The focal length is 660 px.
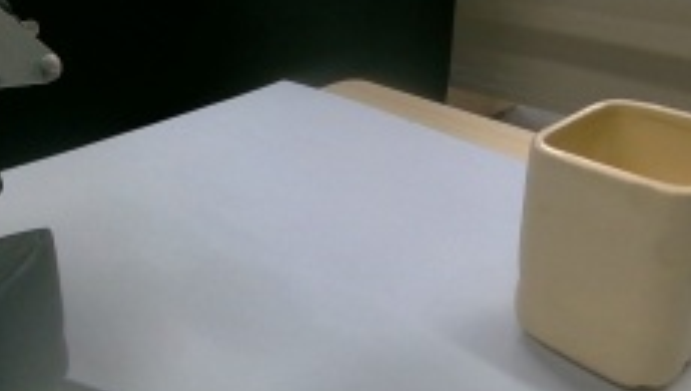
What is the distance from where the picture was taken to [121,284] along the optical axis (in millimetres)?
403

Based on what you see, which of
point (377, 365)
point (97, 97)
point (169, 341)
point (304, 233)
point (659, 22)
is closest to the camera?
point (377, 365)

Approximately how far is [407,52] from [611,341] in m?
1.105

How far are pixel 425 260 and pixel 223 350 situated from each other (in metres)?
0.139

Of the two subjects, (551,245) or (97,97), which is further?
(97,97)

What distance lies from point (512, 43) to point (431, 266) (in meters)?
1.405

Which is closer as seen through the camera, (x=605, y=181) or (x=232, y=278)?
(x=605, y=181)

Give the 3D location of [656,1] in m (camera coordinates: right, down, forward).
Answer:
(0.661, -0.412, 1.412)

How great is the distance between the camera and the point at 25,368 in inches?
3.02

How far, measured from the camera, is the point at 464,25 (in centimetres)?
176.9

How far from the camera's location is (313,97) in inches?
26.78

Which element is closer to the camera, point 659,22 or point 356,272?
point 356,272

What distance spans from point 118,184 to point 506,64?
4.535 ft

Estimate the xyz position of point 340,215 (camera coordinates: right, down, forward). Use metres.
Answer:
(-0.004, 0.014, 0.467)

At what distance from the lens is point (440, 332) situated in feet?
1.155

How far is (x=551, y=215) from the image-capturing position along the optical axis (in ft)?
0.981

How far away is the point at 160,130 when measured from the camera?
625 millimetres

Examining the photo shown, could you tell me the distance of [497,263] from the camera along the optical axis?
0.406 meters

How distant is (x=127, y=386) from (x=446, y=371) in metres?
0.160

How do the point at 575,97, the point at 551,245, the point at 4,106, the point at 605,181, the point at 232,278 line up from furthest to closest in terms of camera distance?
the point at 575,97, the point at 4,106, the point at 232,278, the point at 551,245, the point at 605,181

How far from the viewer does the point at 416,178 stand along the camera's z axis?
51.1 centimetres

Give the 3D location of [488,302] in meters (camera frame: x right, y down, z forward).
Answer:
(0.081, 0.061, 0.373)

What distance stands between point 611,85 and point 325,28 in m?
0.765
